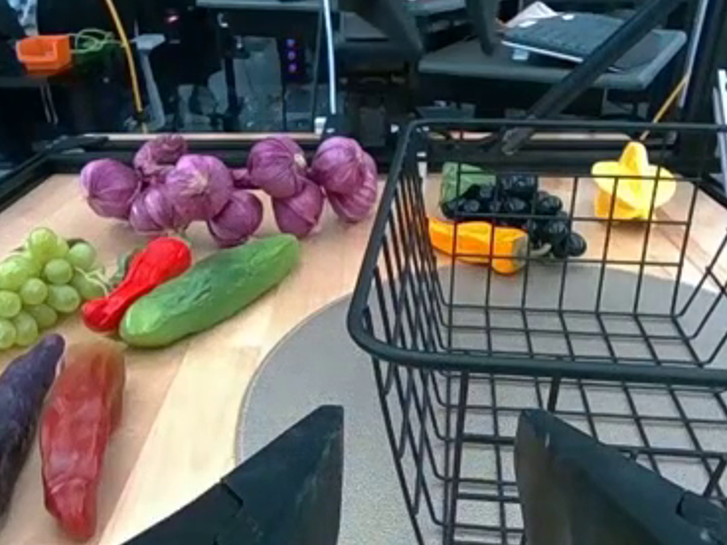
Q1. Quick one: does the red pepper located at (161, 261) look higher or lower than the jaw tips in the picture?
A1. higher

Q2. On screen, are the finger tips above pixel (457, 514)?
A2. yes

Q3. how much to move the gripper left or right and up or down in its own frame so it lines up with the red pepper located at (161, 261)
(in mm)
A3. left: 162; down: 57

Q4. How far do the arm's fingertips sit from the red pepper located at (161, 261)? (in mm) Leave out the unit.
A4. 380

